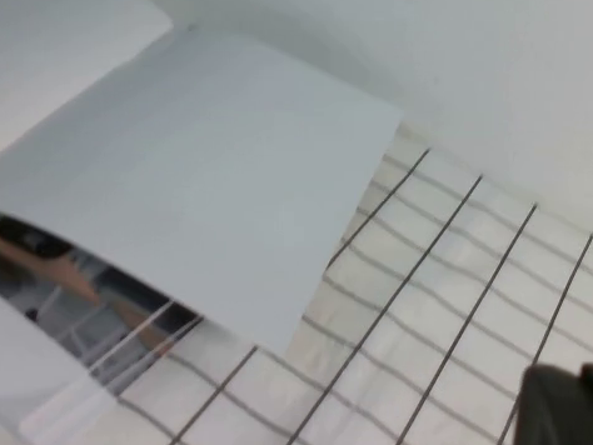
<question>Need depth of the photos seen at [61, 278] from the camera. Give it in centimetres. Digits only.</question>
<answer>43.1</answer>
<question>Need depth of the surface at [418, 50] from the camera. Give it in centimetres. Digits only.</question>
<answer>61.7</answer>
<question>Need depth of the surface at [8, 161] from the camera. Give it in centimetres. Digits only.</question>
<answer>45.2</answer>
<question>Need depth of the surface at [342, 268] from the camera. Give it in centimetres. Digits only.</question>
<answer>52.2</answer>
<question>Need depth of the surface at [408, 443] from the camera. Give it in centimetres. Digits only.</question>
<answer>43.5</answer>
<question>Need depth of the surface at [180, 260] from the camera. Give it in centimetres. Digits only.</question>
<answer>43.6</answer>
